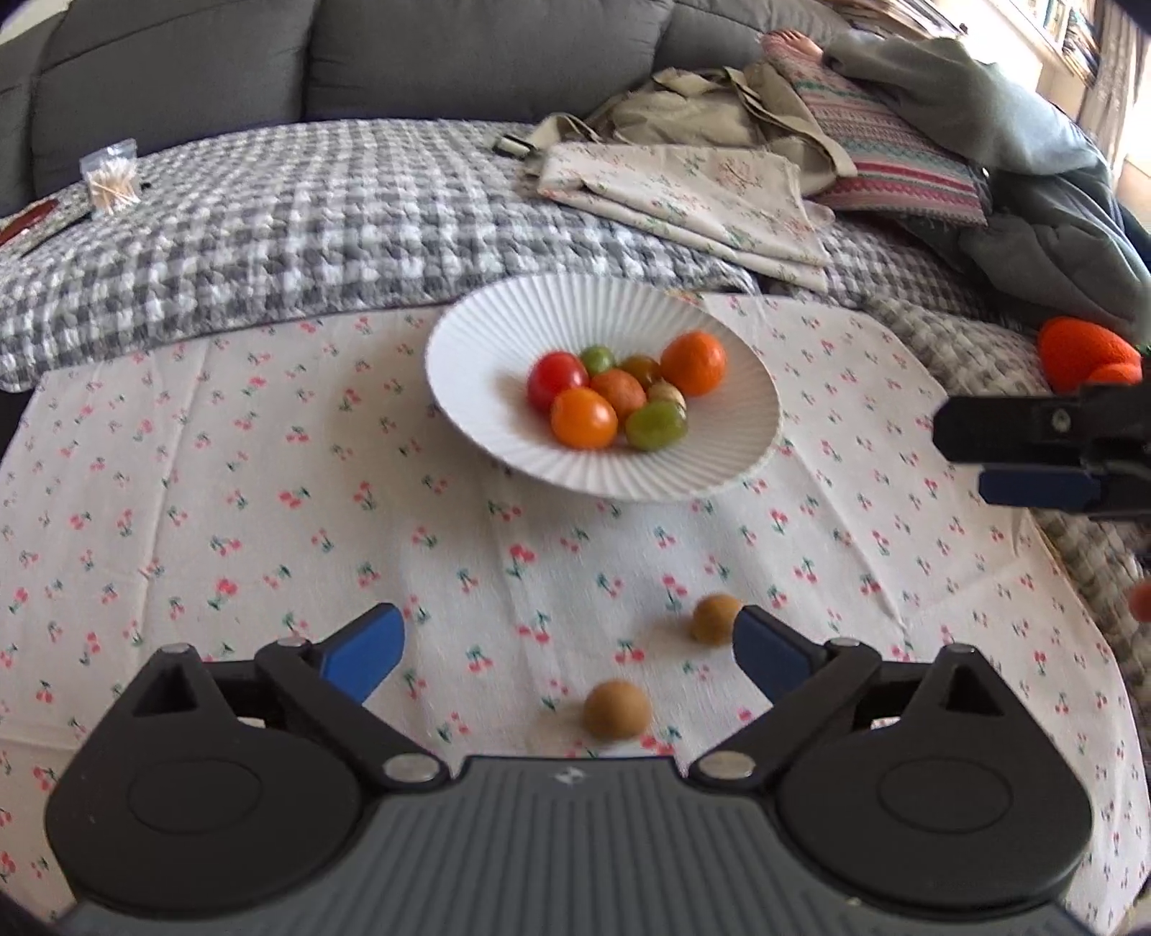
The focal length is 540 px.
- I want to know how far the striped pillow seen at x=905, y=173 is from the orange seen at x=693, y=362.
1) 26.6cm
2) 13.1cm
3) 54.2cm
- 3
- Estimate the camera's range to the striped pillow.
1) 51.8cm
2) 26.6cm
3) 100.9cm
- 1
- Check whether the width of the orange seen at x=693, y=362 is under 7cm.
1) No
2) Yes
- 2
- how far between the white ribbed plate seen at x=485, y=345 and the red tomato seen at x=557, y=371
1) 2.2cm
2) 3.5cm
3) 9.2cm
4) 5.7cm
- 4
